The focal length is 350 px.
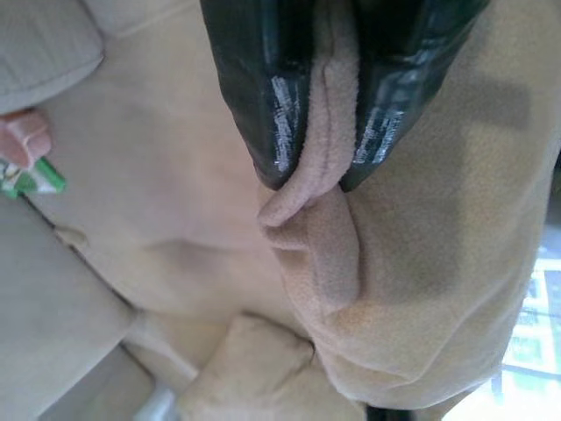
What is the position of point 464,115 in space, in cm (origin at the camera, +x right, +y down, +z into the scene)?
(5.2, -3.0, 10.4)

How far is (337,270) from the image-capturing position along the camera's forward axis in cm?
10.2

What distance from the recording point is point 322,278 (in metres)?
0.102

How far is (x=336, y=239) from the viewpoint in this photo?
0.096 meters

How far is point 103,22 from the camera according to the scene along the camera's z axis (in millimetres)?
316

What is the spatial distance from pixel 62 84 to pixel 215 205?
0.200 metres

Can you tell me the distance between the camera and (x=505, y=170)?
0.356 ft

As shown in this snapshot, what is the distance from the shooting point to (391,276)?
114mm

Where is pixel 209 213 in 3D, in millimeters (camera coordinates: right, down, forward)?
(-100, -4, 458)

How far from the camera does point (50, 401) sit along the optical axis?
0.804m

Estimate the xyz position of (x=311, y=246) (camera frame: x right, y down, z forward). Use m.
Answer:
(0.007, 0.008, 0.093)

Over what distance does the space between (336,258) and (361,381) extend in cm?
9.5

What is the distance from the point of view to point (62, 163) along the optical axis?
504mm

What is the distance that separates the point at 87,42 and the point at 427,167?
0.340 meters

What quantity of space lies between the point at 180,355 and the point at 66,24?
0.869 meters

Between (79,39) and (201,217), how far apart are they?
0.238m

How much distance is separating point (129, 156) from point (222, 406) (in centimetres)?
46.7

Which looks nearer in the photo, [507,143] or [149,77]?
[507,143]

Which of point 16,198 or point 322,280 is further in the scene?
point 16,198

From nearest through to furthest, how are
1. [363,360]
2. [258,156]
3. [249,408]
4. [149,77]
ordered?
[258,156] → [363,360] → [149,77] → [249,408]

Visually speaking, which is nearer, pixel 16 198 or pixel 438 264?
pixel 438 264

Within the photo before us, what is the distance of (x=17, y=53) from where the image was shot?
10.58 inches

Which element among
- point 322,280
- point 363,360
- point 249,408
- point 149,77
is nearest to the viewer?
point 322,280
